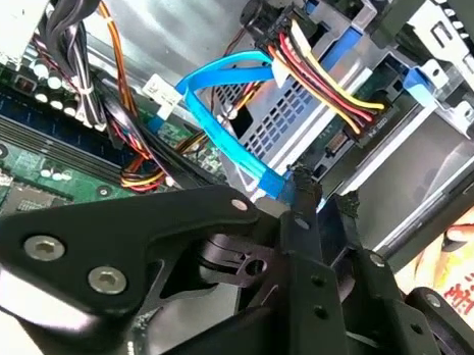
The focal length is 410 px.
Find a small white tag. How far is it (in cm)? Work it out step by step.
Location: (158, 90)
Edges: (148, 80), (172, 108)
Size in pixels = √((172 − 148)² + (108 − 80)²) = 37 px
Physical size ≈ 2.2 cm
Distance from the camera = focal length × physical size / size in pixels = 410 × 2.2 / 37 = 24.4 cm
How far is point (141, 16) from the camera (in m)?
0.267
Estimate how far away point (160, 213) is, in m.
0.090
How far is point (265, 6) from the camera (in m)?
0.255
